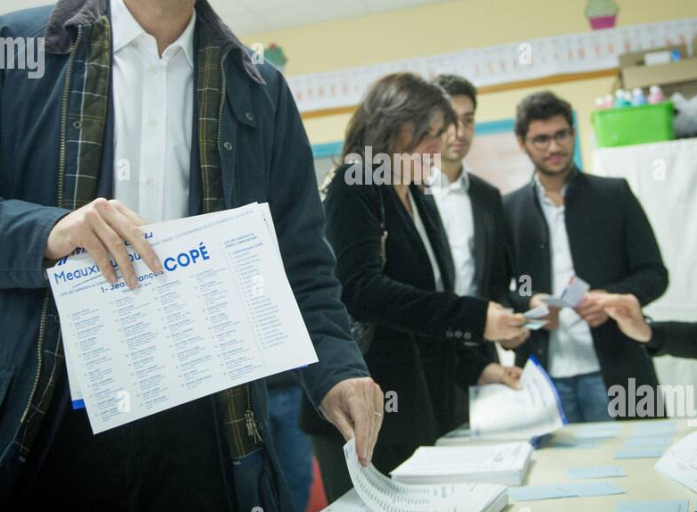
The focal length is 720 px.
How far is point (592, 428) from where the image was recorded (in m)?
1.44

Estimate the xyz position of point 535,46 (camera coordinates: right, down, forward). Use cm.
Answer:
(88, -99, 332)

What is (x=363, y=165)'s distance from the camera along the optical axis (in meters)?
1.47

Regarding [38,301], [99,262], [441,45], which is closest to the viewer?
[99,262]

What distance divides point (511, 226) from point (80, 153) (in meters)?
1.50

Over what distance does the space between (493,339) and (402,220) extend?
301mm

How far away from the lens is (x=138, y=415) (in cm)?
72

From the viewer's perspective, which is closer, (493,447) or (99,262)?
(99,262)

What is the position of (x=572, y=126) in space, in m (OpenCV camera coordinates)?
(0.68, -0.39, 2.12)

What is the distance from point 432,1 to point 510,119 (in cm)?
68

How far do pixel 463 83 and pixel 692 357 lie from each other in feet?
3.43

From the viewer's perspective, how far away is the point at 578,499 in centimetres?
89

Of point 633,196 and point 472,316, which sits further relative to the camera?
point 633,196

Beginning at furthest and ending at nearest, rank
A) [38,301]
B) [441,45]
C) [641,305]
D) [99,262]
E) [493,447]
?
[441,45], [641,305], [493,447], [38,301], [99,262]

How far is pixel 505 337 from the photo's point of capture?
1.41 metres

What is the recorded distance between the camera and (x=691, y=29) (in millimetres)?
3049

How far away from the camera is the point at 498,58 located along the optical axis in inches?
134

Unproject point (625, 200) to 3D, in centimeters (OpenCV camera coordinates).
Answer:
(82, -16, 207)

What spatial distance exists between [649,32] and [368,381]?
2874mm

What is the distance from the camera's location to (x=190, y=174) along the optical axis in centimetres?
92

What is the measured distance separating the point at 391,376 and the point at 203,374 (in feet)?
2.44

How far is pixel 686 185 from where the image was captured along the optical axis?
2.72 meters

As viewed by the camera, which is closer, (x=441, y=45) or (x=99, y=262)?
(x=99, y=262)
